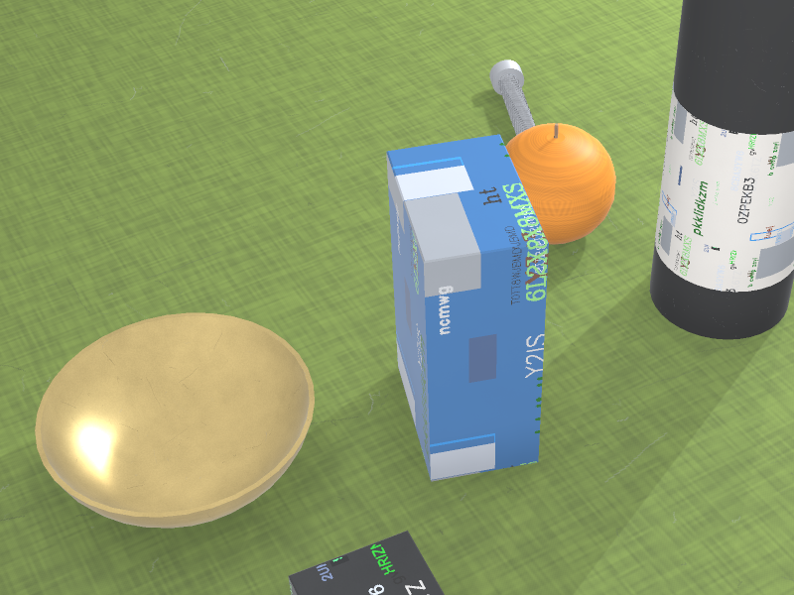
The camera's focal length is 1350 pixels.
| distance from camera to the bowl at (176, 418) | 803 millimetres |
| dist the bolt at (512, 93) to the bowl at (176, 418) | 380 millimetres |
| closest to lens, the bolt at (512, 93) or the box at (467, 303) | the box |
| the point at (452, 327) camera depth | 688 millimetres |
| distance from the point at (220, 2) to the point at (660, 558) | 669 millimetres |
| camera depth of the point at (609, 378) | 820 millimetres |
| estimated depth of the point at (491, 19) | 1135 millimetres |
